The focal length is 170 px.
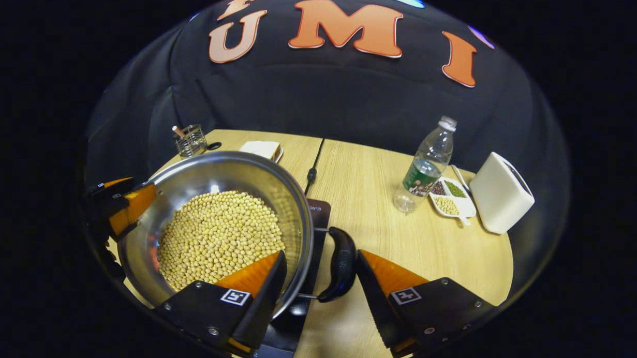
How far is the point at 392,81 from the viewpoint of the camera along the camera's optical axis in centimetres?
41.3

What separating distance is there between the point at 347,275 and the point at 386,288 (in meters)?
0.044

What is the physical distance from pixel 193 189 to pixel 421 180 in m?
0.406

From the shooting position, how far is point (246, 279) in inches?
3.43

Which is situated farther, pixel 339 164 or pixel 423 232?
pixel 339 164

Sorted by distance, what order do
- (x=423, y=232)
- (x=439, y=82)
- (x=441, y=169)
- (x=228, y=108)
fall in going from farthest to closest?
(x=228, y=108) > (x=439, y=82) > (x=423, y=232) > (x=441, y=169)

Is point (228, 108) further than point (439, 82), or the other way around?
point (228, 108)

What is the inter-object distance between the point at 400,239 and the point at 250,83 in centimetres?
67.1

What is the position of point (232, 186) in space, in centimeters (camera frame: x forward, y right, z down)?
(25.1, -14.5, 1.3)

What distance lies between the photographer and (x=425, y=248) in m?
0.247

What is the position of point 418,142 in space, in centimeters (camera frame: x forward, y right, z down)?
(54.8, 39.0, -16.4)

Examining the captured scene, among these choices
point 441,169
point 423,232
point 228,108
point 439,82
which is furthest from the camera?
point 228,108

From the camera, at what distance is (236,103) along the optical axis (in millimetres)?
522

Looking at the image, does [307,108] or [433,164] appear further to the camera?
[307,108]

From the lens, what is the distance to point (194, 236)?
180 millimetres

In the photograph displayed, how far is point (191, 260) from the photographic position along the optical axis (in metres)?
0.145

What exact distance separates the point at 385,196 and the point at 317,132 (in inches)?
14.97

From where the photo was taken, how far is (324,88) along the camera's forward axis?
0.471 meters

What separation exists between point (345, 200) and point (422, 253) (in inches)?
7.95

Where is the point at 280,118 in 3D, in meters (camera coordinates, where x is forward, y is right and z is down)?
(0.572, -0.143, -0.256)

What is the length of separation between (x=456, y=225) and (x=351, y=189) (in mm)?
291

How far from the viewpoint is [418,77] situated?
0.373m

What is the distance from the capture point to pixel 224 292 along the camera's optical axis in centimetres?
5.9
